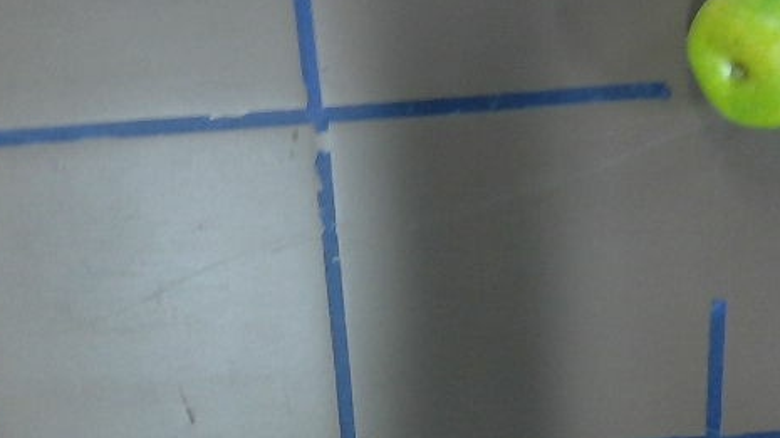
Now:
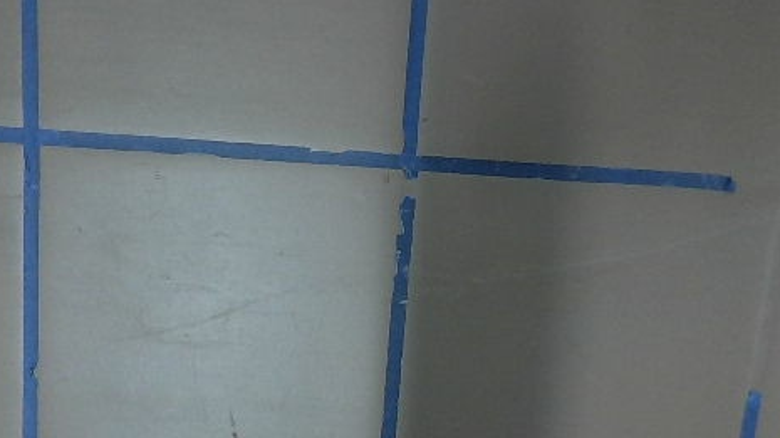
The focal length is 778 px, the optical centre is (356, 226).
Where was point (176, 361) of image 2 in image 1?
[115, 350]
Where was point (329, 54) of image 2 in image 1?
[212, 10]
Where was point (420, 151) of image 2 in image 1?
[325, 103]
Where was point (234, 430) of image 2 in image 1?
[186, 409]
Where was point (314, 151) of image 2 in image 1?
[215, 117]
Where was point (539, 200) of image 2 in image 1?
[461, 134]
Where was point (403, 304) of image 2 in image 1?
[337, 261]
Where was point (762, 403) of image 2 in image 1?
[723, 311]
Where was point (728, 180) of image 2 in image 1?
[661, 86]
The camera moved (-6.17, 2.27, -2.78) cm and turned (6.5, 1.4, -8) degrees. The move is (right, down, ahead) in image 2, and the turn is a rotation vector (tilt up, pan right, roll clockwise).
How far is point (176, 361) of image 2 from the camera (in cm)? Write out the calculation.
Same point in image 1: (115, 350)
Lens distortion: small
With the camera's turn undone = (115, 350) rotated by (-6.5, -1.4, 8) degrees = (67, 406)
Parallax in x = 67 - 176 = -109 px
Pixels from centre = 67 - 356 = -289 px
Depth = (focal length * move right - pixels from centre * move ahead) / parallax = (778 * (-6.17) - (-289) * (-2.78)) / (-109) = (-4800.26 - 803.42) / (-109) = -5603.68 / (-109) = 51.4 cm
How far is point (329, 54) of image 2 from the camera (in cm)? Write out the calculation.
Same point in image 1: (212, 10)
Lens distortion: small
With the camera's turn undone = (212, 10) rotated by (-6.5, -1.4, 8) degrees = (221, 83)
Parallax in x = 221 - 329 = -108 px
Pixels from centre = 221 - 356 = -135 px
Depth = (focal length * move right - pixels from centre * move ahead) / parallax = (778 * (-6.17) - (-135) * (-2.78)) / (-108) = (-4800.26 - 375.3) / (-108) = -5175.56 / (-108) = 47.9 cm
